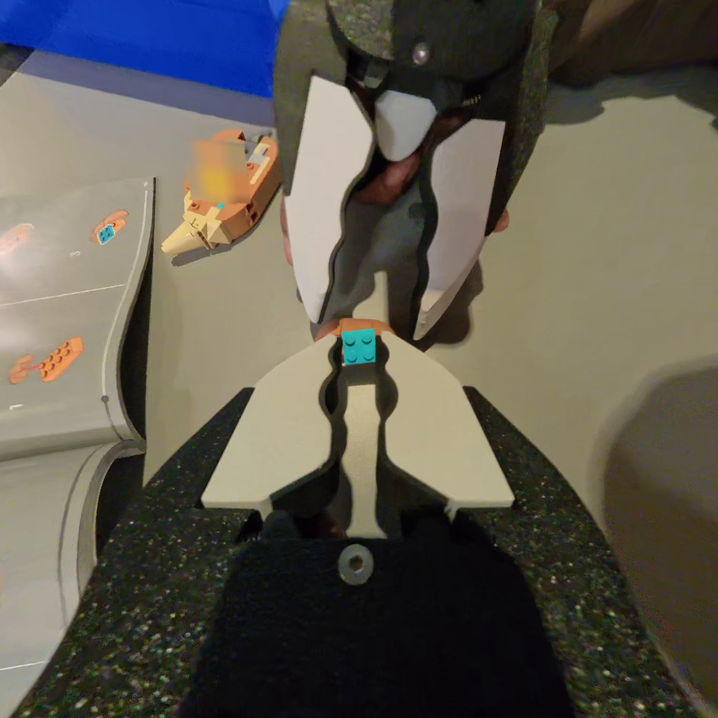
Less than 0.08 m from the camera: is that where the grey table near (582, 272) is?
No.
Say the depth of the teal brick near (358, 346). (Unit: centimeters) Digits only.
14.3
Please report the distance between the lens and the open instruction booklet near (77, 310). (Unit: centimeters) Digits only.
16.2
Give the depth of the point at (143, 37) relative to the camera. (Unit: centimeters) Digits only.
22.1
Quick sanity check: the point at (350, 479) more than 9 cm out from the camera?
Yes.
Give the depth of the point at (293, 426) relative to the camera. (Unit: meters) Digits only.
0.081
